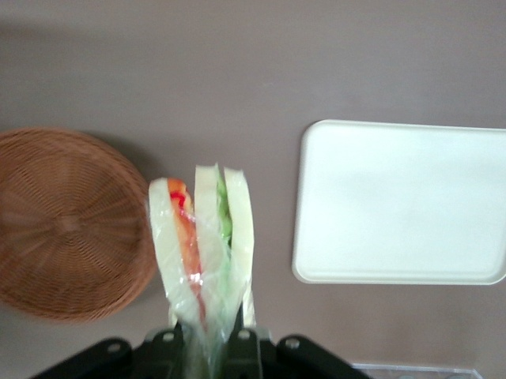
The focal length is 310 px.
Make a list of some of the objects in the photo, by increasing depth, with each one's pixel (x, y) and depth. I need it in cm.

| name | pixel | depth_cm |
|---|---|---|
| brown wicker basket | [76, 245] | 47.7 |
| white rectangular tray | [379, 203] | 49.4 |

